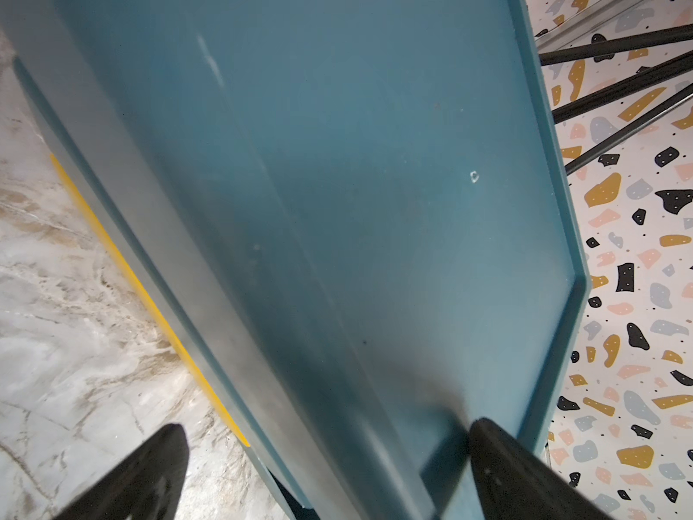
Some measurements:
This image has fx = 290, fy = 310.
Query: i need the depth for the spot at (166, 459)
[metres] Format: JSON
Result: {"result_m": 0.078}
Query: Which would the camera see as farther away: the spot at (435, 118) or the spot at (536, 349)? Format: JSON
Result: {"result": "spot at (536, 349)"}
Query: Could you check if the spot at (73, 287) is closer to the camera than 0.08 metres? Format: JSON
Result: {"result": false}
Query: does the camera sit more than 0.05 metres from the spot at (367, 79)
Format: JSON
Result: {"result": true}
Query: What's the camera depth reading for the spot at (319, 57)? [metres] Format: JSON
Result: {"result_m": 0.066}
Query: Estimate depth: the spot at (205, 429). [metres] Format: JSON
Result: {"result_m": 0.237}
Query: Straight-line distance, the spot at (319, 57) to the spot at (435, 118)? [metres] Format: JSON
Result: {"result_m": 0.045}
